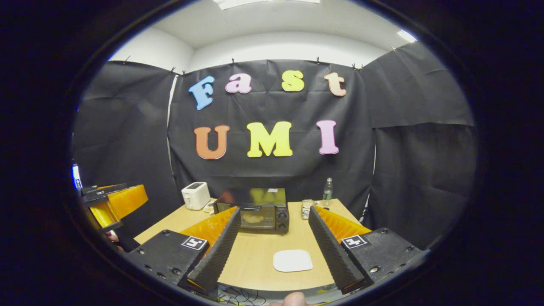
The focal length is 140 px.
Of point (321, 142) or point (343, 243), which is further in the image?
point (321, 142)

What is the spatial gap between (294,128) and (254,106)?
38.8 centimetres

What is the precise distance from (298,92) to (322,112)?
28.8cm

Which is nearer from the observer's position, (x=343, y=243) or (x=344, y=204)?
(x=343, y=243)

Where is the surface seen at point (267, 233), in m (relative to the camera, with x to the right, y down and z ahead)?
(-0.025, 0.432, 0.582)

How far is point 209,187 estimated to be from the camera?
1.043 metres

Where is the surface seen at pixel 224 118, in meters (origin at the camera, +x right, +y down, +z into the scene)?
(-0.404, -0.355, 1.053)

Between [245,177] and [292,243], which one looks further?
[245,177]

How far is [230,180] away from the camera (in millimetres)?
1067

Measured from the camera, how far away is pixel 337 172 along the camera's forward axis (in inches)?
41.42

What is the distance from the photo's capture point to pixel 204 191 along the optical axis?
0.837 metres

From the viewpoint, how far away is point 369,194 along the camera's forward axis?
1010 mm

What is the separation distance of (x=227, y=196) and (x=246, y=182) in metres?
0.434

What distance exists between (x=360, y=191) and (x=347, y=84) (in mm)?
1190

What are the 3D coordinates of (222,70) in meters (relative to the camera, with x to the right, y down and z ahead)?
(-0.486, -0.945, 1.020)

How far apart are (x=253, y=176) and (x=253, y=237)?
59.5cm

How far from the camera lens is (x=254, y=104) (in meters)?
1.060

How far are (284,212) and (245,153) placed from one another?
0.672 m

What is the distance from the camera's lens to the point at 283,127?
3.548 feet

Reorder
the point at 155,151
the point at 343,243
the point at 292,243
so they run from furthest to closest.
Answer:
the point at 155,151 → the point at 292,243 → the point at 343,243

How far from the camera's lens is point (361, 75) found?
3.365 ft

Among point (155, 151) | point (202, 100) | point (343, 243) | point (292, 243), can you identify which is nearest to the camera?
point (343, 243)

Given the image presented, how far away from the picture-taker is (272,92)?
1060 mm
